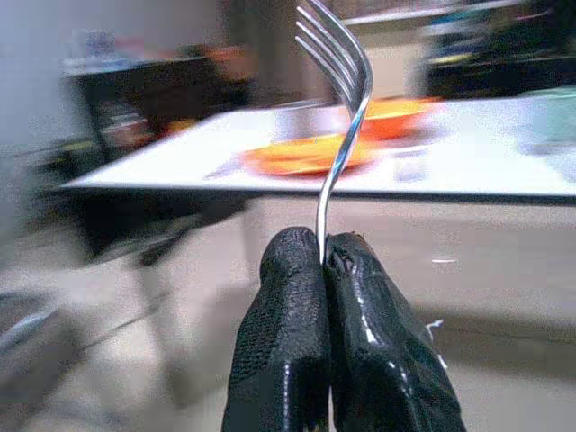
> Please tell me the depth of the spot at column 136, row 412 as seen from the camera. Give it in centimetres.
91.5
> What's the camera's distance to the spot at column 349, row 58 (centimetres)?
11.4
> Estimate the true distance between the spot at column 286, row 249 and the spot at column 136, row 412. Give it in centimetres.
103.7
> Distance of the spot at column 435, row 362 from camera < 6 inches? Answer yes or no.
yes
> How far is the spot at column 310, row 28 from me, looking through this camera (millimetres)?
125
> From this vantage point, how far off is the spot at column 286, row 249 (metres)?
0.082
